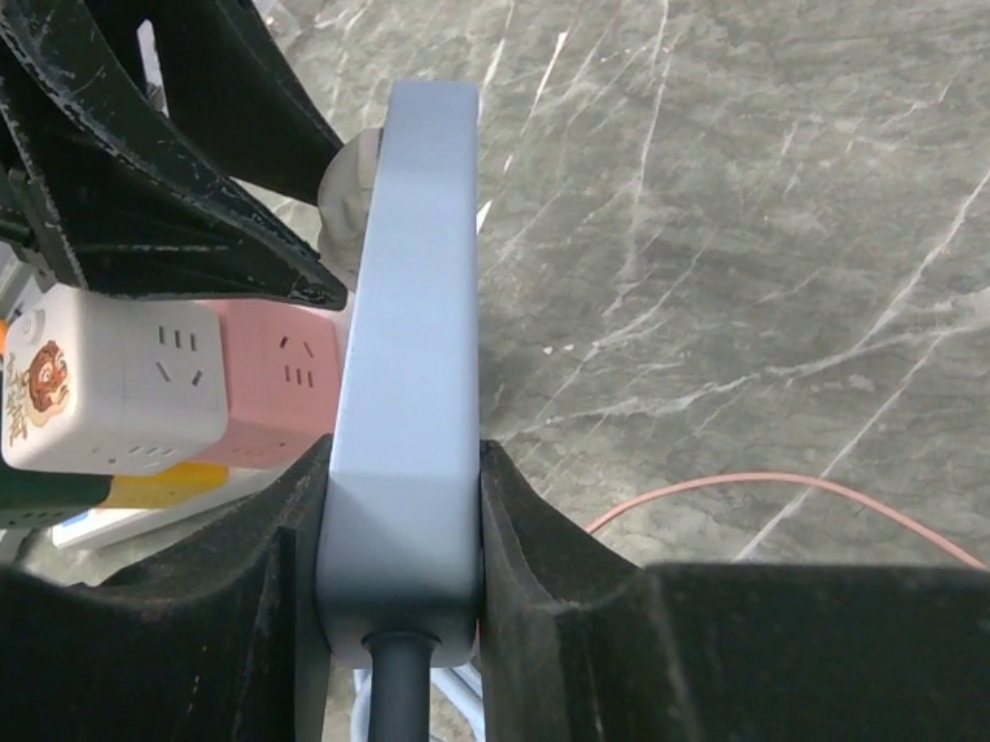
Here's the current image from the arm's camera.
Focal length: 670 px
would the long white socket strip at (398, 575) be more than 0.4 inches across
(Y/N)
Y
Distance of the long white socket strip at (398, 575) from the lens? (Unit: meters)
about 0.107 meters
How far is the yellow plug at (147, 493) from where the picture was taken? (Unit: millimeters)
about 327 millimeters
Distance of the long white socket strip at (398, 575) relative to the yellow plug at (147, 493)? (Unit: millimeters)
about 260 millimeters
